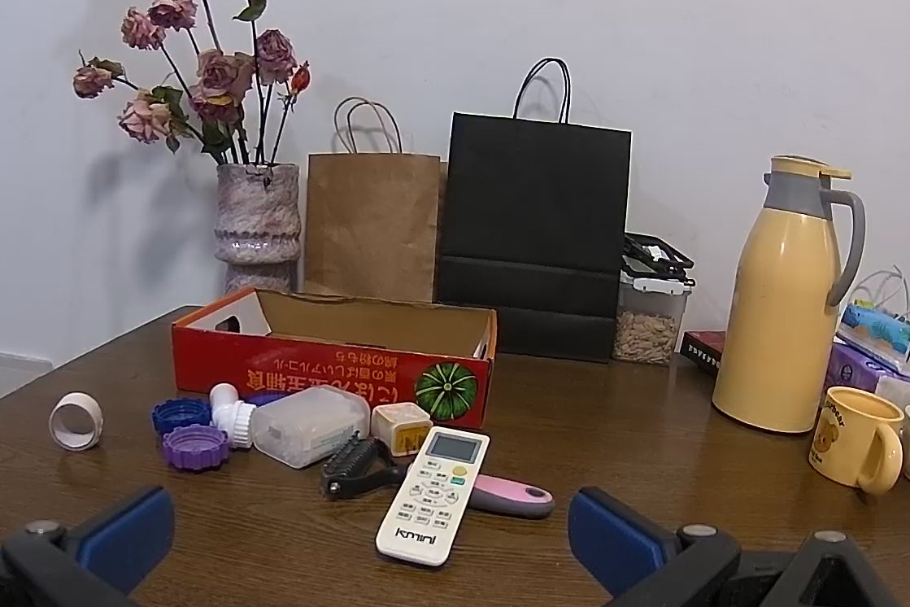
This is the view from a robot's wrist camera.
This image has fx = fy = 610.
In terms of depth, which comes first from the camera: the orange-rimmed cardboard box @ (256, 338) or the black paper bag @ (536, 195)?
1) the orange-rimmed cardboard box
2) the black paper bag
1
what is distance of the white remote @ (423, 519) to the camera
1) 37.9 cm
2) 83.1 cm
1
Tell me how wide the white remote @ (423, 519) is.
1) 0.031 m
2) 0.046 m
2
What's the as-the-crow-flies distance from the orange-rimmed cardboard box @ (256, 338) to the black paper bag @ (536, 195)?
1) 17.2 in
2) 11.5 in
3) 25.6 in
1
